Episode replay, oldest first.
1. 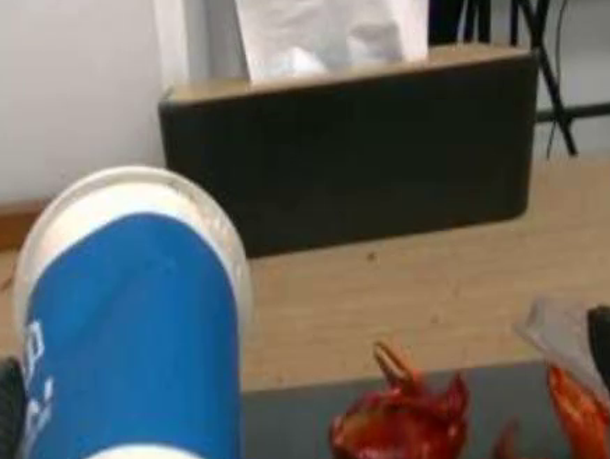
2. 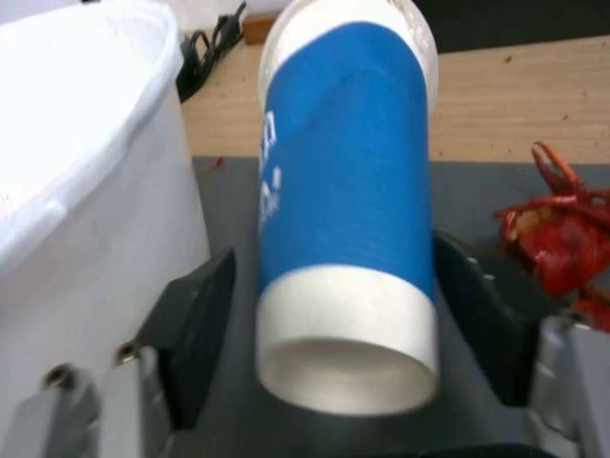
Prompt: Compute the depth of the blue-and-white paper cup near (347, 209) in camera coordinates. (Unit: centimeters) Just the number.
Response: 10.5

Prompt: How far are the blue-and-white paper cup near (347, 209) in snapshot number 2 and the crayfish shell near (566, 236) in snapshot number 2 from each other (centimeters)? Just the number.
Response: 10.5

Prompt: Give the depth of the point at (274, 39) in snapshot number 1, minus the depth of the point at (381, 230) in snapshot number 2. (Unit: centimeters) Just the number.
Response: 33.7

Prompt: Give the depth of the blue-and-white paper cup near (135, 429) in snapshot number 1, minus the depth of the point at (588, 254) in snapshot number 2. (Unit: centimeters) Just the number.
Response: 4.2

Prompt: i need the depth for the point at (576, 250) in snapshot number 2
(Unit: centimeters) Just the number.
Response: 12.9

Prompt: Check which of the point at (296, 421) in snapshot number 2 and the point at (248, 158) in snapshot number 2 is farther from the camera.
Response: point at (248, 158) in snapshot number 2

